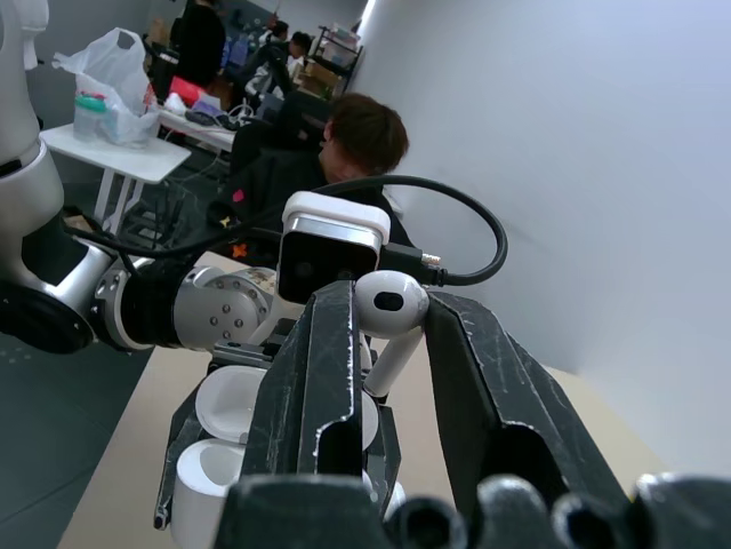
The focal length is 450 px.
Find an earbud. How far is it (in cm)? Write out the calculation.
Pixel: (392, 302)
Edges: (392, 271), (392, 337)
Size in the image = 337 - 271 = 66 px
Actual size ≈ 1.5 cm
Distance = focal length * actual size / size in the image = 450 * 1.5 / 66 = 10.2 cm
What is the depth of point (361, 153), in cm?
111.0
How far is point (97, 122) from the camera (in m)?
1.25
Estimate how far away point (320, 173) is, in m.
1.17
